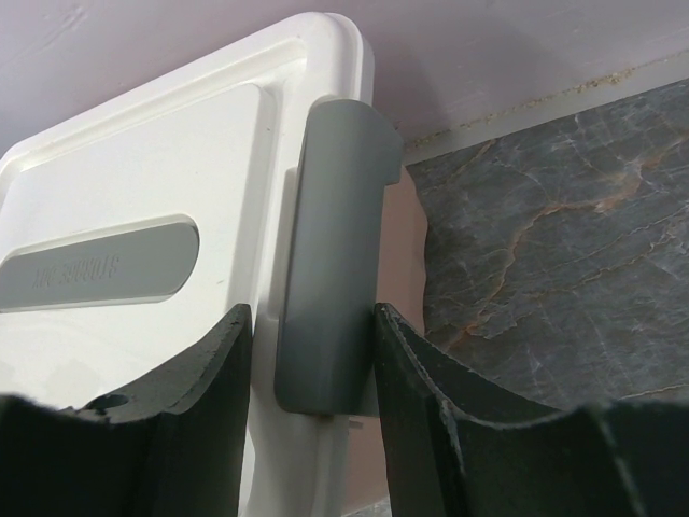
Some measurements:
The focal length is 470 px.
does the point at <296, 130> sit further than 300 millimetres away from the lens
No
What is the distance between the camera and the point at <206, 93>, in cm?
About 21.4 centimetres
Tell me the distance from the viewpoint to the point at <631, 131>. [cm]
About 26.6 centimetres
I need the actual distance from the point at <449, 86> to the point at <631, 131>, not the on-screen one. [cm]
About 10.7 centimetres
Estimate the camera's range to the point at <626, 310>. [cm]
About 23.8 centimetres
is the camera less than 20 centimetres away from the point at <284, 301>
Yes
